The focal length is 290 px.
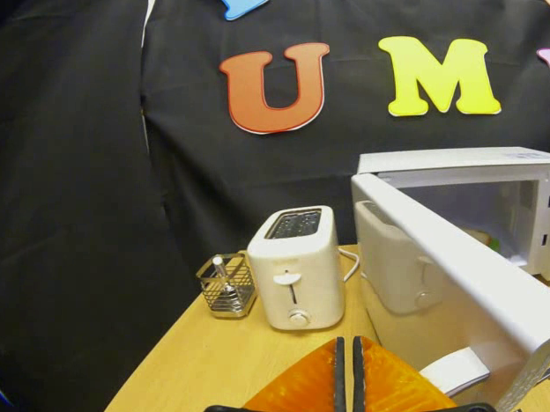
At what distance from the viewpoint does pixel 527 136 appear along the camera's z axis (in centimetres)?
54.6

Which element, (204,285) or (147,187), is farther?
(147,187)

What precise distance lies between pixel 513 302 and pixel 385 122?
683 mm

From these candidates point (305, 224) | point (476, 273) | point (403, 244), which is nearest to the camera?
point (476, 273)

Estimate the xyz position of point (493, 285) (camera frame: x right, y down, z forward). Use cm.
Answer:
(8.8, 3.8, 8.6)

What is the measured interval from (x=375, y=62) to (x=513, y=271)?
2.415ft

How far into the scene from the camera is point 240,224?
2.576ft

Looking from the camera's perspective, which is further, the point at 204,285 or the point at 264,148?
the point at 264,148

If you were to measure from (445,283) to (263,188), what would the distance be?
2.116ft

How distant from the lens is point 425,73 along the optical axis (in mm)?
606

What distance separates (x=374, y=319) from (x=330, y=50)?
728 mm

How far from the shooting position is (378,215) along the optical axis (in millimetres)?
225

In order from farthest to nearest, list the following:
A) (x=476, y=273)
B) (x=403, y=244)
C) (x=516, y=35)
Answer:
(x=516, y=35) > (x=403, y=244) > (x=476, y=273)

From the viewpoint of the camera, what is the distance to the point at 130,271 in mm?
671

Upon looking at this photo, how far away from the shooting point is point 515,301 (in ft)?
0.236

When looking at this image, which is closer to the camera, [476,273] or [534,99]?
[476,273]

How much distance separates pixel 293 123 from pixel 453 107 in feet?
1.430

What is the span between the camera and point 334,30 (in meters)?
0.635

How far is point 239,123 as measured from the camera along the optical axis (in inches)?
28.30

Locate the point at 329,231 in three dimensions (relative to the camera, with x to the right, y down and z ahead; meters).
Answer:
(0.074, 0.039, 0.380)

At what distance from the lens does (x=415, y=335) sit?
6.49 inches

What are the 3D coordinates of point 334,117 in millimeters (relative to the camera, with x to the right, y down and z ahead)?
(142, -261, 684)

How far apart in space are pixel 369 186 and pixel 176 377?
38.7 cm
